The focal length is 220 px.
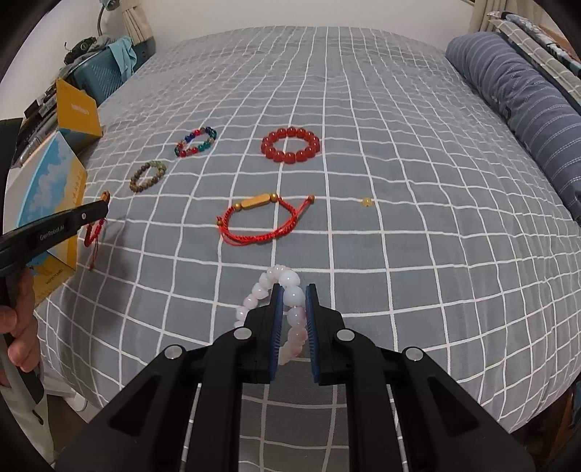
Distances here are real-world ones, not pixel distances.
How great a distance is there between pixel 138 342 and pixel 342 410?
0.596 ft

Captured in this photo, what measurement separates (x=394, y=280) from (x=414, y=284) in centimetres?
2.0

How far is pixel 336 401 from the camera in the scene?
12.7cm

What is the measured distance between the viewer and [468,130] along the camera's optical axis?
0.32 m

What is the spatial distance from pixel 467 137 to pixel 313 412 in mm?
487

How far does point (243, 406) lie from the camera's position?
126mm

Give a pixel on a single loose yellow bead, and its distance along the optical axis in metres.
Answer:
(365,202), 0.213 metres

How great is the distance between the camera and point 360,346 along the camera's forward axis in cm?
6.7

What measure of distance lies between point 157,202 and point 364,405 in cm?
27.0

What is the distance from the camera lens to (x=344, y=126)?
0.29 meters

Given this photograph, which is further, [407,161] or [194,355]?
[407,161]

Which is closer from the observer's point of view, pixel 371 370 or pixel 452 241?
pixel 371 370

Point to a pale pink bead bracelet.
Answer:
(292, 296)

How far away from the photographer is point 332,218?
0.21 m

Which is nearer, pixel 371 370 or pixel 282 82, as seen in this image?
pixel 371 370

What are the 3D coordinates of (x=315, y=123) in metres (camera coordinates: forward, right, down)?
(0.299, 0.028, -0.167)

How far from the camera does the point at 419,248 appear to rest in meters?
0.19

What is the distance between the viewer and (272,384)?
136mm

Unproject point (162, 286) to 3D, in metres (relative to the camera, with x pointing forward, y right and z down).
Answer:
(0.181, -0.126, 0.047)
